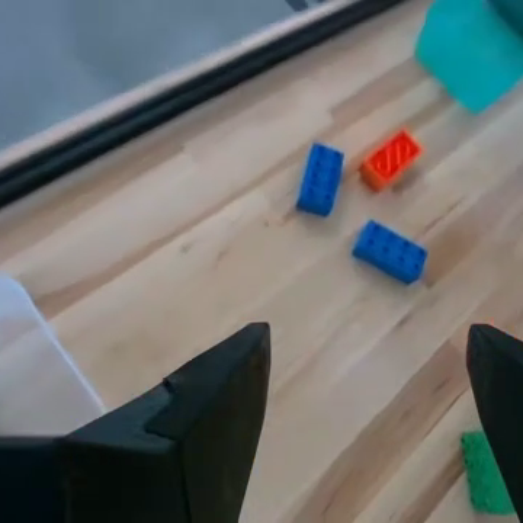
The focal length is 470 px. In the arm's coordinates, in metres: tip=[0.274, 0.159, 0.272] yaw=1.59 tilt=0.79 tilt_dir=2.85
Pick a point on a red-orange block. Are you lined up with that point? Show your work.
Red-orange block: pixel (387, 161)
Spot straight below the gripper: (243, 427)
Error right in the picture ≈ 0.119 m
Error up in the picture ≈ 0.244 m
Picture right, in the arm's axes = (cos(yaw), sin(yaw)) = (cos(1.59), sin(1.59)) = (-0.019, 1.000)
Picture up, in the arm's axes = (-sin(yaw), cos(yaw)) = (-1.000, -0.019)
Move = error right × picture right + error up × picture up = 0.119 × (-0.019, 1.000) + 0.244 × (-1.000, -0.019) = (-0.246, 0.114) m
Goal = tip + move = (0.274, 0.159) + (-0.246, 0.114) = (0.028, 0.273) m
Length of the move = √((-0.246)² + 0.114²) = 0.271 m
Lined up (within 0.02 m)? 0.271 ≥ 0.02, so no
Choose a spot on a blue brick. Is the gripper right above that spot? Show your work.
Blue brick: pixel (384, 249)
Spot straight below the gripper: (243, 427)
Error right in the picture ≈ 0.113 m
Error up in the picture ≈ 0.152 m
Picture right, in the arm's axes = (cos(yaw), sin(yaw)) = (cos(1.59), sin(1.59)) = (-0.019, 1.000)
Picture up, in the arm's axes = (-sin(yaw), cos(yaw)) = (-1.000, -0.019)
Move = error right × picture right + error up × picture up = 0.113 × (-0.019, 1.000) + 0.152 × (-1.000, -0.019) = (-0.154, 0.110) m
Goal = tip + move = (0.274, 0.159) + (-0.154, 0.110) = (0.120, 0.269) m
Length of the move = √((-0.154)² + 0.110²) = 0.189 m
Lined up (within 0.02 m)? 0.189 ≥ 0.02, so no
